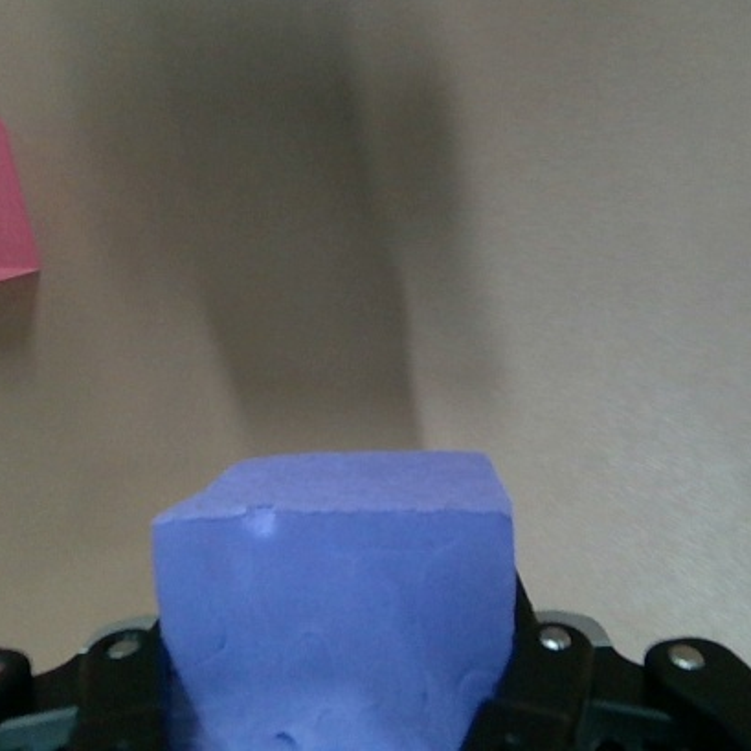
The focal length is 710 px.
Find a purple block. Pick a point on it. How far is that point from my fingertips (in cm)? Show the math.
Where the fingertips would meet: pixel (360, 571), depth ≈ 16.4 cm
Purple block: pixel (338, 586), depth ≈ 10.5 cm
Ahead = object depth - fingertip depth = 10.5 - 16.4 = -5.9 cm
Right of the fingertips ≈ 0.1 cm
Down from the fingertips ≈ -1.9 cm
Distance = sqrt(ahead^2 + right^2 + down^2) = sqrt((-5.9)^2 + 0.1^2 + (-1.9)^2) = 6.2 cm
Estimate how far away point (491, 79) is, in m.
0.24
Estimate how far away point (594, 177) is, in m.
0.24
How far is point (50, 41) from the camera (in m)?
0.26
